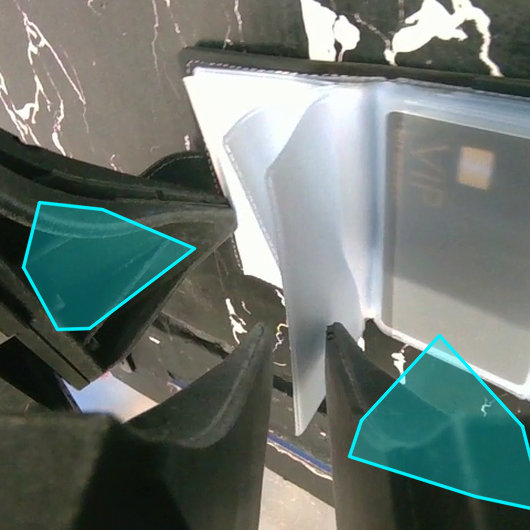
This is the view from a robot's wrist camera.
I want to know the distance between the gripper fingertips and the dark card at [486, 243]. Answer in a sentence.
The separation between the fingertips and the dark card at [486, 243] measures 6.1 centimetres.

